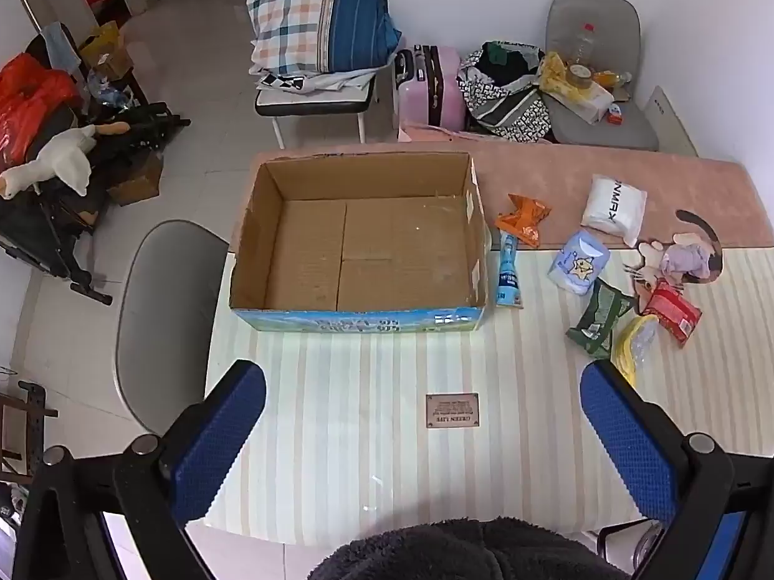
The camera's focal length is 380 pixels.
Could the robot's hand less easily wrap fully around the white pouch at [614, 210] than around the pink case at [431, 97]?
No

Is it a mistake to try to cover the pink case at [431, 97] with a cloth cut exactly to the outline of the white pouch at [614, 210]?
Yes

